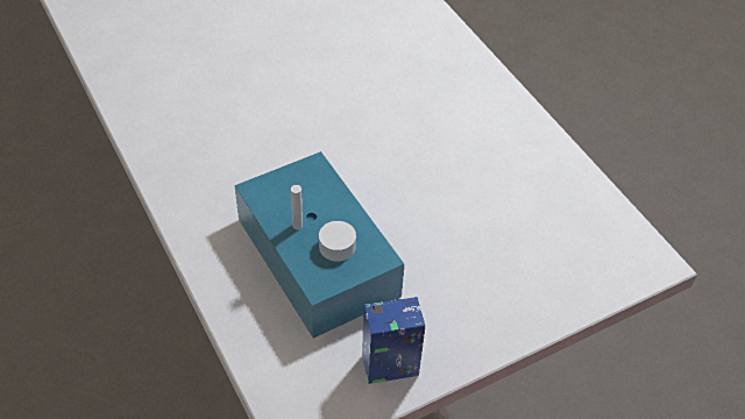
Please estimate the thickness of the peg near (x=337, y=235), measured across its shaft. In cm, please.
About 4.2 cm.
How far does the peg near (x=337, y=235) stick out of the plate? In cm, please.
About 2.2 cm.
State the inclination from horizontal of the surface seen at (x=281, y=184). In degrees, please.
About 0 degrees.
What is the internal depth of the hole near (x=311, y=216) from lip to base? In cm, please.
About 0.6 cm.
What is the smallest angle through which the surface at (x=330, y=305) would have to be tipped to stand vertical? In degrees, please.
About 1 degree.
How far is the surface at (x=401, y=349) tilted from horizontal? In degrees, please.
About 90 degrees.
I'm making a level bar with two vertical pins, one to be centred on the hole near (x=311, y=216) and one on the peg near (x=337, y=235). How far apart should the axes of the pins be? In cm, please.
About 5.5 cm.
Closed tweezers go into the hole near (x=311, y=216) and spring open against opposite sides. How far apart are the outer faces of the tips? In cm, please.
About 1.3 cm.
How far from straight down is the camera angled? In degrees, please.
About 40 degrees.
